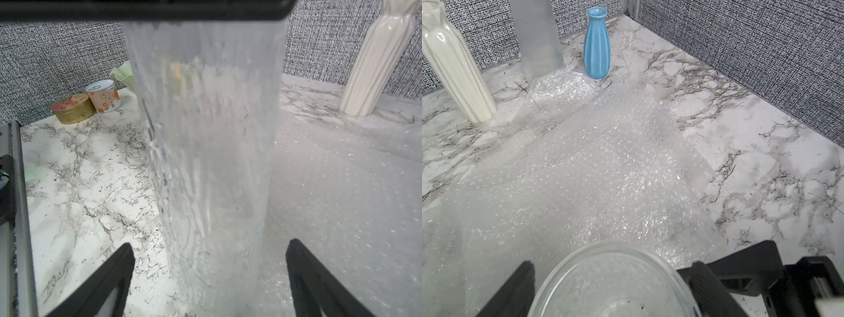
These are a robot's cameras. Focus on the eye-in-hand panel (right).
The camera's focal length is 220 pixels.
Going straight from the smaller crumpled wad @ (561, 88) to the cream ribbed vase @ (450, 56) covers 20 centimeters.
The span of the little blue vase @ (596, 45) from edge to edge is 5 centimeters.
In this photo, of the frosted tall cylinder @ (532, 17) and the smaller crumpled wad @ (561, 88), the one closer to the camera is the frosted tall cylinder.
